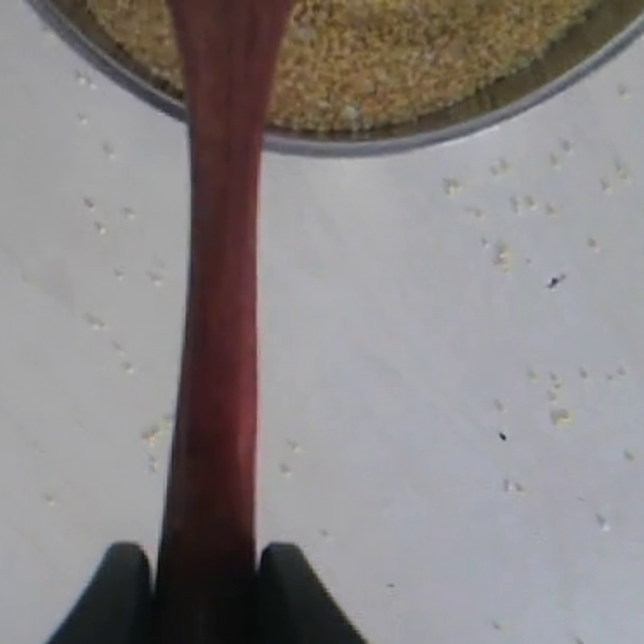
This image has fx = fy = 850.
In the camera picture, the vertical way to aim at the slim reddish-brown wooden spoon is up.
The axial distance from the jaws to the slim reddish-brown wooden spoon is 10 millimetres.
